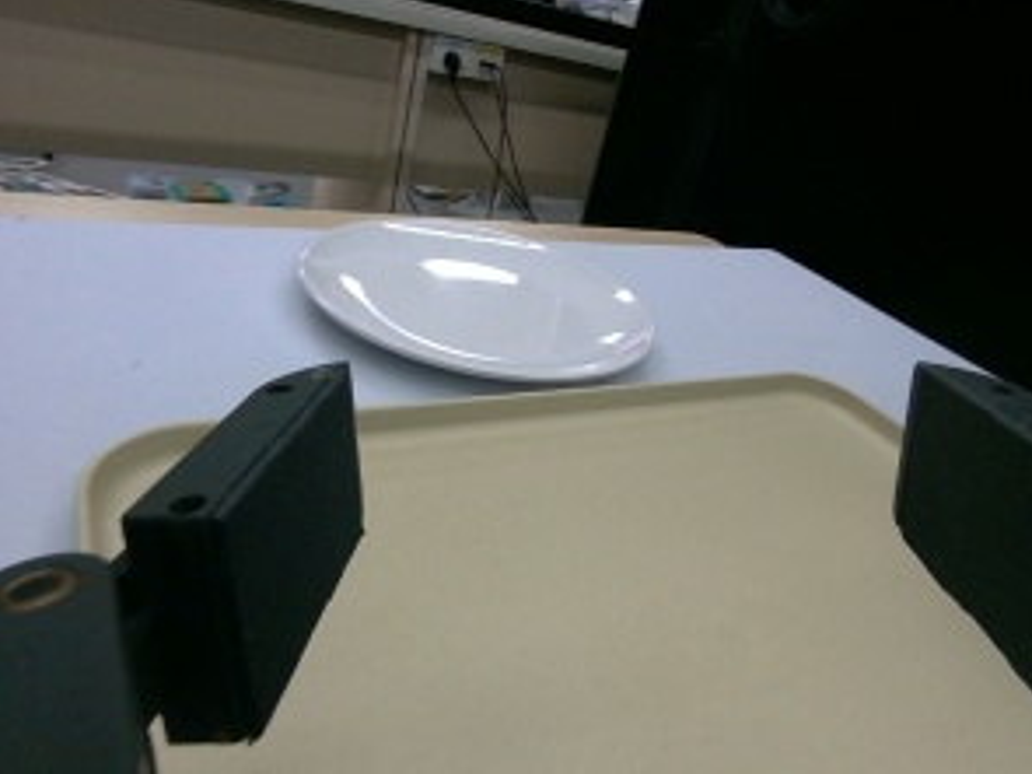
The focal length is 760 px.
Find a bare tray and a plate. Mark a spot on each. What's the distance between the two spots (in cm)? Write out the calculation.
Bare tray: at (617, 565), depth ≈ 27.8 cm
Plate: at (477, 299), depth ≈ 45.4 cm
Offset across the image ≈ 13.1 cm
Depth offset = 45.4 - 27.8 = 17.6 cm
Total distance = √(offset across the image² + depth offset²) = √(13.1² + 17.6²) = 21.9 cm
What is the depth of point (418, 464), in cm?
29.8
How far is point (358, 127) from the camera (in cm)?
158.1
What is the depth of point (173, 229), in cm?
43.6
